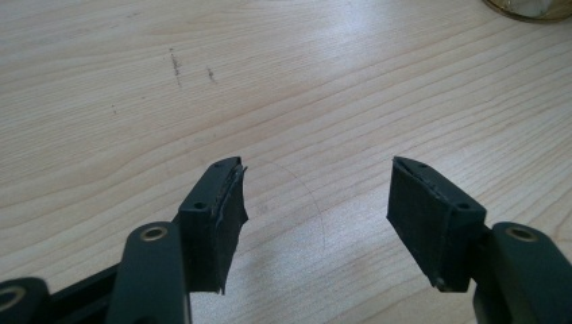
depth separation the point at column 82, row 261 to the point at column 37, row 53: 7.6 cm.
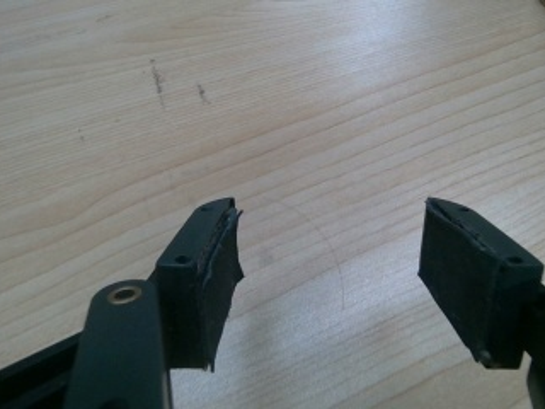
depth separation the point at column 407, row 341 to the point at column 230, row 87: 7.2 cm.
